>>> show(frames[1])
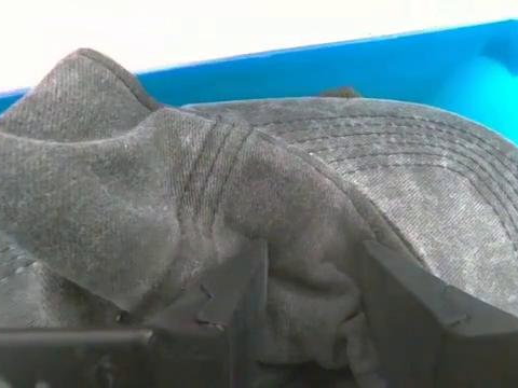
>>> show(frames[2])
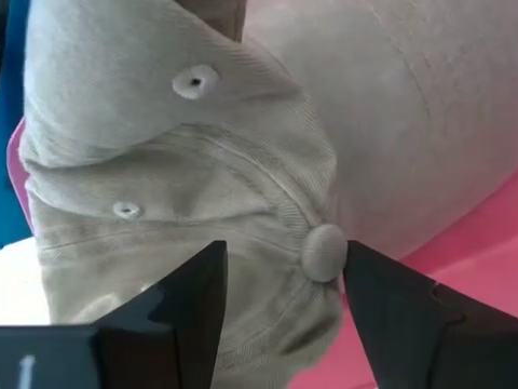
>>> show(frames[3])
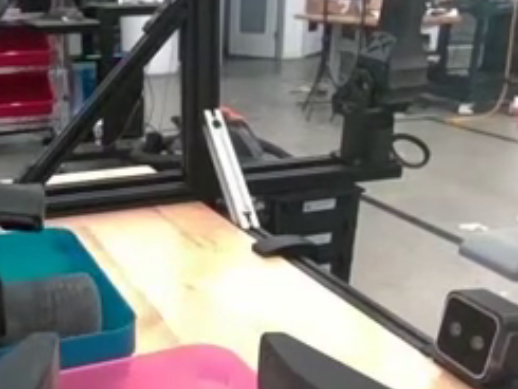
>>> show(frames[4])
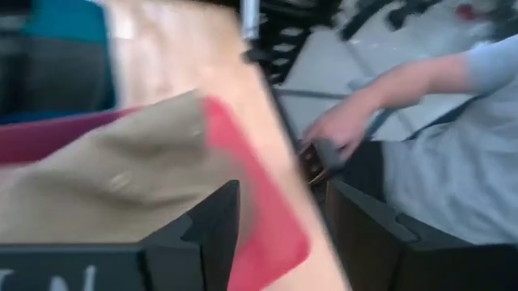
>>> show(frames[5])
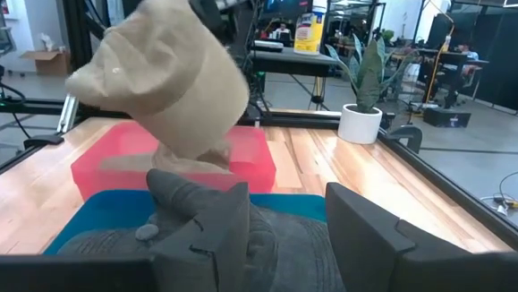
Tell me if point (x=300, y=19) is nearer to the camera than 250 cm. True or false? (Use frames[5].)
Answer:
true
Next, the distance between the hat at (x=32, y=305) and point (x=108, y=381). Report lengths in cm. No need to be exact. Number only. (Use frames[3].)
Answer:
10
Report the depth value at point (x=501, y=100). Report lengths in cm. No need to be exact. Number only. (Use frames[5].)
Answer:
357
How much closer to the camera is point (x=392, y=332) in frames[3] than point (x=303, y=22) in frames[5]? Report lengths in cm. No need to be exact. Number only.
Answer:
53
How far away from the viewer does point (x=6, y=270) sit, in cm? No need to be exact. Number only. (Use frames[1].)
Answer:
11
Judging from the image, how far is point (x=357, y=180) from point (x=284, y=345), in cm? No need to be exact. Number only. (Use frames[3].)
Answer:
87
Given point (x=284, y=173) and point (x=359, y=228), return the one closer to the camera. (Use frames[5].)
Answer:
point (x=359, y=228)
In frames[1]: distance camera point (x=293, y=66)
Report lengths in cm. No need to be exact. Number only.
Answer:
13
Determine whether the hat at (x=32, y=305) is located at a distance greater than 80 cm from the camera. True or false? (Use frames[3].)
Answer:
false
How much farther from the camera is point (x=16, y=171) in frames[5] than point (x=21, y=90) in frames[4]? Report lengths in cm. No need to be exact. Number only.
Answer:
24
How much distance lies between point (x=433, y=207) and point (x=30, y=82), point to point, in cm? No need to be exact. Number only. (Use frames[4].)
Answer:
69
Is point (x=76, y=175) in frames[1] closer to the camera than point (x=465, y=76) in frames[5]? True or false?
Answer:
true
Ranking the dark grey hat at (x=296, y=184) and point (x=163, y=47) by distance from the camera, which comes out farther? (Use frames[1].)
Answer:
point (x=163, y=47)
